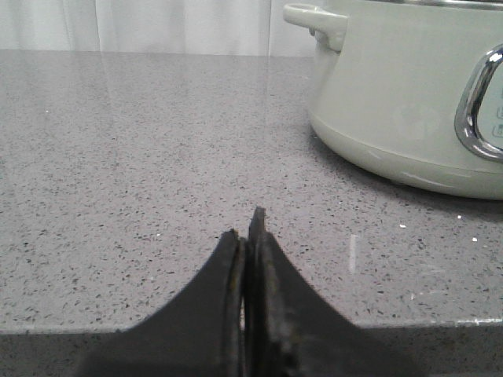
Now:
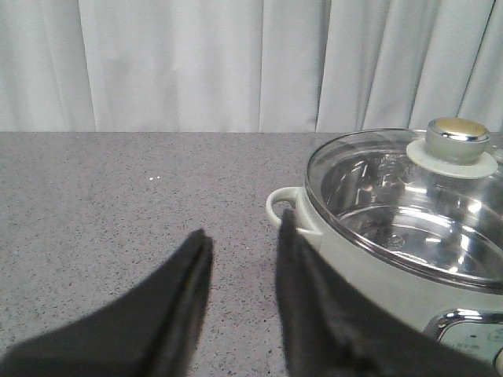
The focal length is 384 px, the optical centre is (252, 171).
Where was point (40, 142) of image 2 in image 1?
[43, 57]
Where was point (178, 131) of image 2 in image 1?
[185, 54]
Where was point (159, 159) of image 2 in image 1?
[166, 68]
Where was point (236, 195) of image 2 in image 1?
[247, 89]
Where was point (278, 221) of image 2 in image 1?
[301, 9]
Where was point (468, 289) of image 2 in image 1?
out of view
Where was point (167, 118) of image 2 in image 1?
[173, 38]
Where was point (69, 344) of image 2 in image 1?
on the gripper
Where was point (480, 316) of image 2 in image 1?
out of view
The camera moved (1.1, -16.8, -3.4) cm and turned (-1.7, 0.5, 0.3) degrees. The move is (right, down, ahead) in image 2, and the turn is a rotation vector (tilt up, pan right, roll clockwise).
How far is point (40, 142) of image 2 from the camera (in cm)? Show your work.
Same point in image 1: (43, 57)
Lens distortion: small
Without the rotation = (43, 57) rotated by (1.7, -0.5, -0.3) degrees = (36, 45)
Parallax in y = 45 - 142 = -97 px
Pixels from centre = 45 - 171 = -126 px
Depth = (focal length * move down - pixels from centre * move ahead) / parallax = (384 * (-16.8) - (-126) * (-3.4)) / (-97) = (-6451.2 - 428.4) / (-97) = -6879.6 / (-97) = 70.9 cm
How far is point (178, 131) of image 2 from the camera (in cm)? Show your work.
Same point in image 1: (185, 54)
Lens distortion: small
Without the rotation = (185, 54) rotated by (1.7, -0.5, -0.3) degrees = (180, 42)
Parallax in y = 42 - 131 = -89 px
Pixels from centre = 42 - 171 = -129 px
Depth = (focal length * move down - pixels from centre * move ahead) / parallax = (384 * (-16.8) - (-129) * (-3.4)) / (-89) = (-6451.2 - 438.6) / (-89) = -6889.8 / (-89) = 77.4 cm
